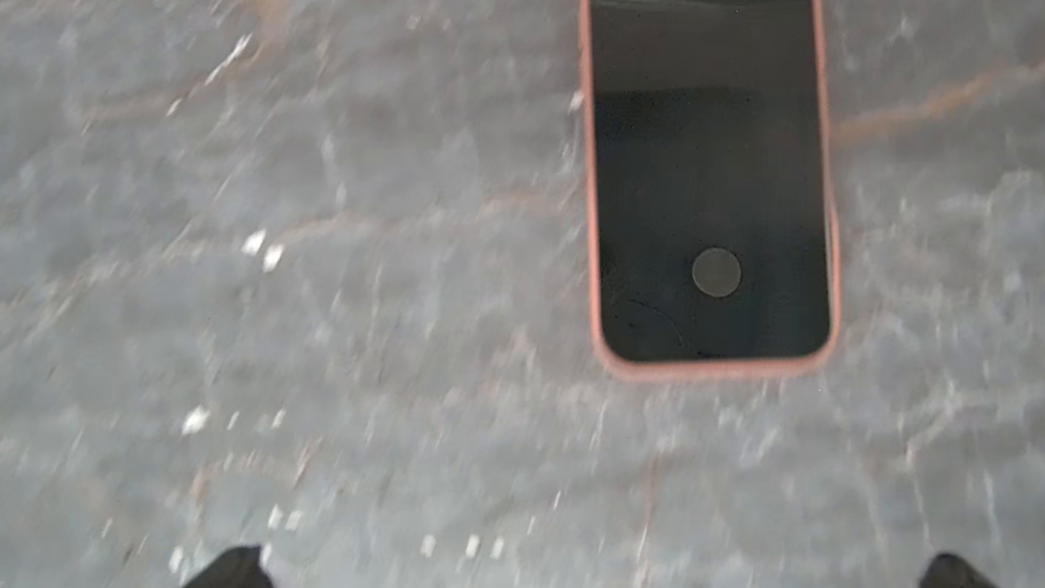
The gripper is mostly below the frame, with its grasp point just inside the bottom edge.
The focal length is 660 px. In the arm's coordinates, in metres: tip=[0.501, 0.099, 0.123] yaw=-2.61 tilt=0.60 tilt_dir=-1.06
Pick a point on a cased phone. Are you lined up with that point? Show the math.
Cased phone: pixel (712, 114)
Where the gripper would land if it went straight down: (600, 431)
Offset right in the picture ≈ 0.035 m
Offset up in the picture ≈ 0.092 m
Picture right, in the arm's axes = (cos(yaw), sin(yaw)) = (cos(-2.61), sin(-2.61)) = (-0.862, -0.507)
Picture up, in the arm's axes = (-sin(yaw), cos(yaw)) = (0.507, -0.862)
Move = offset right × picture right + offset up × picture up = 0.035 × (-0.862, -0.507) + 0.092 × (0.507, -0.862) = (0.016, -0.097) m
New position = tip + move = (0.501, 0.099) + (0.016, -0.097) = (0.517, 0.002) m
Length of the move = √(0.016² + (-0.097)²) = 0.098 m
Lined up (within 0.02 m)? 0.098 ≥ 0.02, so no
